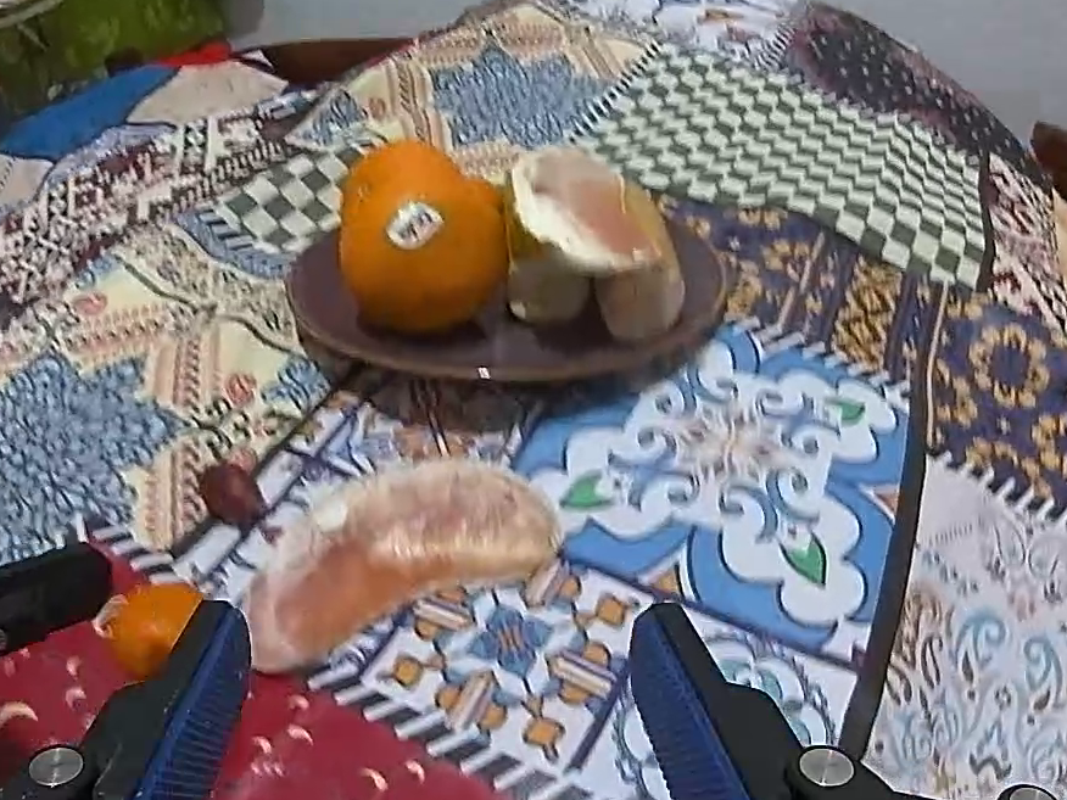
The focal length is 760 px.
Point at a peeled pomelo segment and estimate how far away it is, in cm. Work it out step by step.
Location: (409, 559)
Endpoints: (359, 480), (410, 602)
Span in pixels = √((410 − 359)² + (602 − 480)²) = 132 px
Actual span ≈ 4.1 cm
Distance from the camera = focal length × actual span ÷ span in pixels = 760 × 4.1 ÷ 132 = 23.6 cm
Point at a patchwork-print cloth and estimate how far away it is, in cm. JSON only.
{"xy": [726, 469], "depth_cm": 24.0}
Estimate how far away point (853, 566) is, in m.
0.206
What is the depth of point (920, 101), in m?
0.449
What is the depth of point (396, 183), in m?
0.280
